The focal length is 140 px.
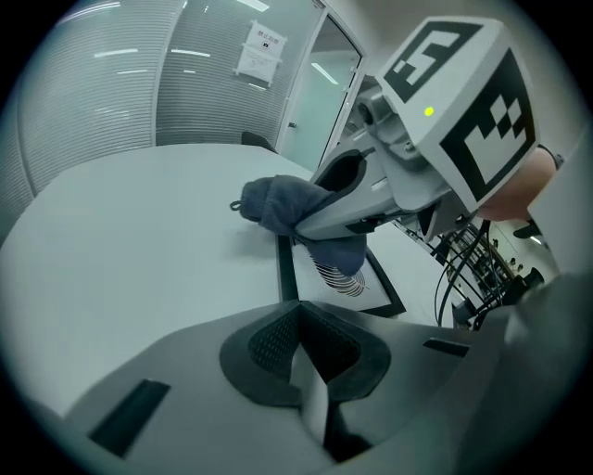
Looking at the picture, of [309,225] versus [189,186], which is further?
[189,186]

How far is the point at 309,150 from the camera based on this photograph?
2251 mm

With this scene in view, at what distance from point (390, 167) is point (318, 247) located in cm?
9.5

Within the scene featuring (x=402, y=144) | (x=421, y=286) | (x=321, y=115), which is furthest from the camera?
(x=321, y=115)

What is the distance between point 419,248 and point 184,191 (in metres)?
0.58

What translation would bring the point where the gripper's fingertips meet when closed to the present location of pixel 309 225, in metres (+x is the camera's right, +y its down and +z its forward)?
(0.003, -0.061, 0.018)

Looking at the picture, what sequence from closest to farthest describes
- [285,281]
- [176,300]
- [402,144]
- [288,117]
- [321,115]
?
1. [402,144]
2. [176,300]
3. [285,281]
4. [288,117]
5. [321,115]

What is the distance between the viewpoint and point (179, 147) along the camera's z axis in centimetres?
38.6

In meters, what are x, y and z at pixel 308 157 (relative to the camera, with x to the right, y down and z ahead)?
(0.199, -1.377, 2.315)

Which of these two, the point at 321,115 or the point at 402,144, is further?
the point at 321,115

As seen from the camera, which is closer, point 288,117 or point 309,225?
point 309,225

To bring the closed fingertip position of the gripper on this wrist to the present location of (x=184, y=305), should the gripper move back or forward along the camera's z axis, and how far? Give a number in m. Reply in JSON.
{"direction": "back", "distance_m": 0.025}

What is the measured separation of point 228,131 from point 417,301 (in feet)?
4.92

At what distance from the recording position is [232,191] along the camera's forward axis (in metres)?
0.24

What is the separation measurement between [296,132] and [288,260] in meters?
2.82

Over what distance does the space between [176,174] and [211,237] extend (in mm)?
221

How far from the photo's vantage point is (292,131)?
227.7 cm

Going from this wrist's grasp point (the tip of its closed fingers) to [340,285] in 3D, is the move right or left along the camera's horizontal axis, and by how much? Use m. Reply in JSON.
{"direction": "right", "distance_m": 0.041}

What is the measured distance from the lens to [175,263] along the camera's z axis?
0.350ft

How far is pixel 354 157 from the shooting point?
0.373ft

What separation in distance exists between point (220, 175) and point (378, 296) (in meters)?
0.36

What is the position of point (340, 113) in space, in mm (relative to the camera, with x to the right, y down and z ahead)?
(679, -1887, 1740)

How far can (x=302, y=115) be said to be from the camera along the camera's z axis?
6.639 ft

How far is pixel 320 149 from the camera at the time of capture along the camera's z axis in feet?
7.05

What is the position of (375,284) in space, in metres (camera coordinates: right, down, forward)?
(0.106, 0.067, 0.169)

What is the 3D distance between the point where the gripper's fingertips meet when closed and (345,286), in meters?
0.06

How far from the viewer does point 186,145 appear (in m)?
0.44
